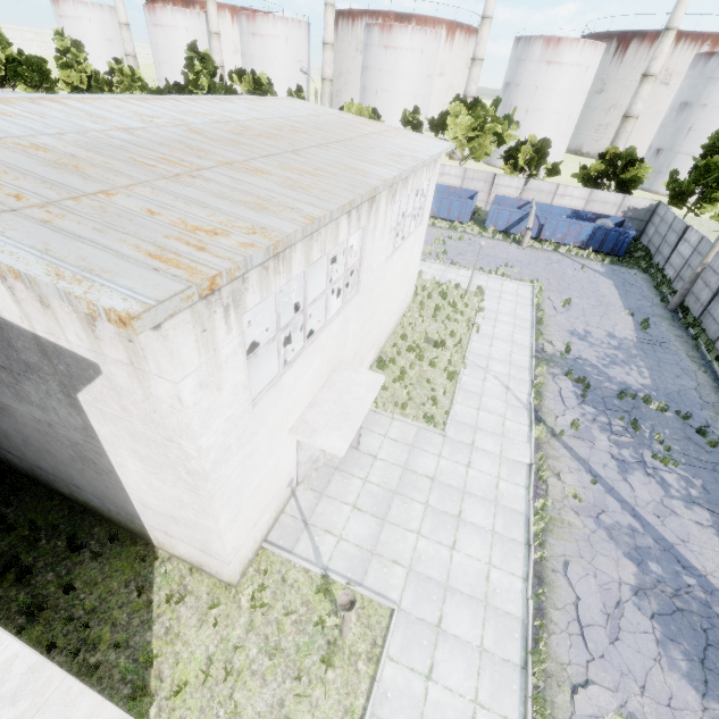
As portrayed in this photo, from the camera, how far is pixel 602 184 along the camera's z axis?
38865mm

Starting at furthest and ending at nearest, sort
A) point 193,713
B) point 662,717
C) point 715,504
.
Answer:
1. point 715,504
2. point 662,717
3. point 193,713

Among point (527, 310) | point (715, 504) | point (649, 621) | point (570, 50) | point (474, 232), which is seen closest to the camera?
point (649, 621)

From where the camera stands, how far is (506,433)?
1378cm

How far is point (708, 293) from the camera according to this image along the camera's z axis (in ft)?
73.6

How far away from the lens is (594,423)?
14692 millimetres

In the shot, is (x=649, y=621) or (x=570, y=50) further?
(x=570, y=50)

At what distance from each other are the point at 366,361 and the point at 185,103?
10.6 m

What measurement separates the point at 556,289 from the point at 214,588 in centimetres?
2551

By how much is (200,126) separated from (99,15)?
352ft

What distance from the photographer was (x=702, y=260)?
21893 millimetres

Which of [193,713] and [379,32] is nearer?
[193,713]

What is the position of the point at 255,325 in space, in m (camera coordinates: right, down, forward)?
(-5.10, -1.66, 17.73)

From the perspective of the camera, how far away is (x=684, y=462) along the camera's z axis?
1341cm

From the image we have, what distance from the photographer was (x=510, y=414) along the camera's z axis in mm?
14640

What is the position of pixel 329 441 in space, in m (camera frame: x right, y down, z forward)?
(-0.72, 1.99, 8.85)

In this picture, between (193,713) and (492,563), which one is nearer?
(193,713)

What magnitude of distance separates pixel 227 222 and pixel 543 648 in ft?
36.3

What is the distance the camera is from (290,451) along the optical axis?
31.3 feet

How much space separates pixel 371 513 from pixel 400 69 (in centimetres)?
7206

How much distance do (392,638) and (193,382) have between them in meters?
7.59

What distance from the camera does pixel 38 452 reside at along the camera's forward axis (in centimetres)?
874

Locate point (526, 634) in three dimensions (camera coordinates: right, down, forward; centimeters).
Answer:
(398, 657, 867)
